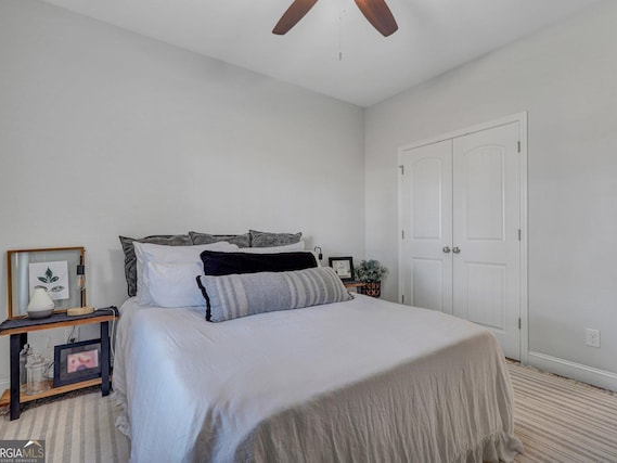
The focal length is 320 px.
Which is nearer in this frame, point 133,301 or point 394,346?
point 394,346

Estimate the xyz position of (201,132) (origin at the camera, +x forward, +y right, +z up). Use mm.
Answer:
(2902, -943, 875)

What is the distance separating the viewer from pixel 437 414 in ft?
4.10

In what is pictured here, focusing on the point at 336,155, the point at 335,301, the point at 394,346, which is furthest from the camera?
the point at 336,155

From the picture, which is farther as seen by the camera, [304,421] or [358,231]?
[358,231]

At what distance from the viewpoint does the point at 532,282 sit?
2.53m

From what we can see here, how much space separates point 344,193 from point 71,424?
3.11m

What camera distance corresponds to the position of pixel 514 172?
2642 mm

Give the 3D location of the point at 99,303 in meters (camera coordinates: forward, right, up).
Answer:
(2.46, -1.54, -0.53)

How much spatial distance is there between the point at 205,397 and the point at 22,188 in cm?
218

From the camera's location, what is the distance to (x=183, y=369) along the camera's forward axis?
46.1 inches

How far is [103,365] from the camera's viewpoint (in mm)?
2190

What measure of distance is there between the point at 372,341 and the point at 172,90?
258 centimetres

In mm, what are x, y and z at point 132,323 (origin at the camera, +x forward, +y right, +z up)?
(1899, -1003, -530)

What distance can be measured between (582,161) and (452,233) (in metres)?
1.17

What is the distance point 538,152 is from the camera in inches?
97.9

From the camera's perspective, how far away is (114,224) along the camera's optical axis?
2.52 meters

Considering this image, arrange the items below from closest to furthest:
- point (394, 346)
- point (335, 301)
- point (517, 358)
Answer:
point (394, 346) → point (335, 301) → point (517, 358)

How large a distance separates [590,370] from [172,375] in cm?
277

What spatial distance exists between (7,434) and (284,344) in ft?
5.50

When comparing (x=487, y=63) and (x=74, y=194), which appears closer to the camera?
(x=74, y=194)

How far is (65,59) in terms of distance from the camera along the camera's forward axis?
237cm

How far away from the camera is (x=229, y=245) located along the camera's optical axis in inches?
97.7
